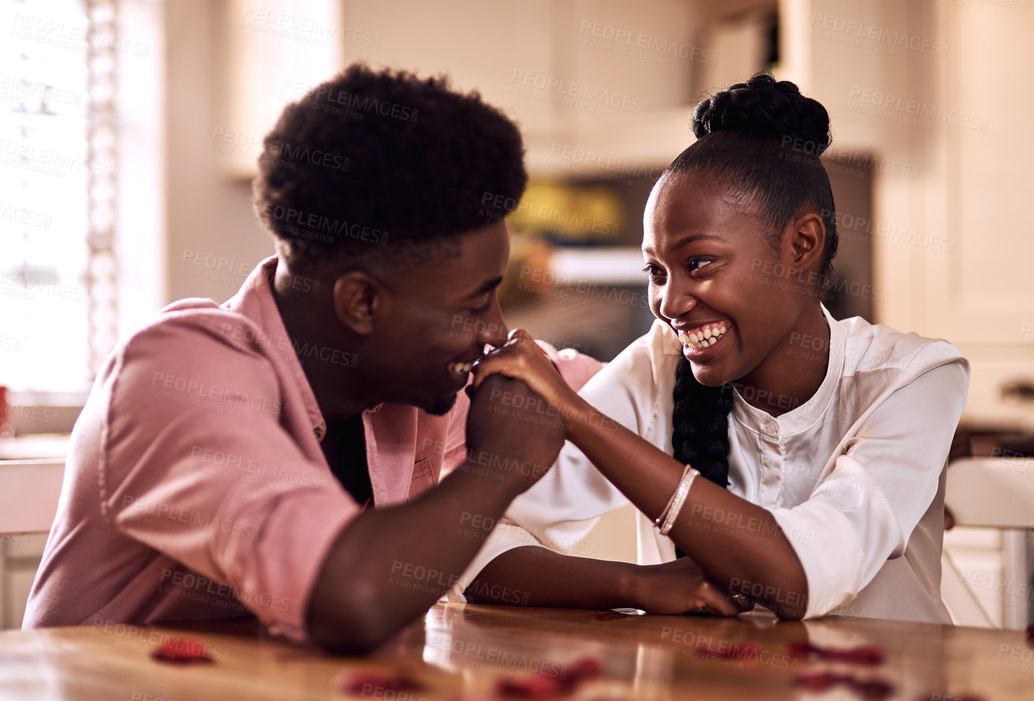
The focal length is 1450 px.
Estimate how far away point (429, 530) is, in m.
1.160
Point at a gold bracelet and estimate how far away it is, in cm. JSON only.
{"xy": [679, 498], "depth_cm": 138.0}
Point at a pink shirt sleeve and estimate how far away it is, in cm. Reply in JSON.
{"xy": [219, 470], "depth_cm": 114.9}
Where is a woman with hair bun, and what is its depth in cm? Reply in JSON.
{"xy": [752, 397], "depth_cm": 168.7}
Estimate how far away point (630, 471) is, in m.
1.394
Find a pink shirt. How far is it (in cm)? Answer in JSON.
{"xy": [222, 473], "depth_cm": 114.7}
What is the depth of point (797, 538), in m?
1.375
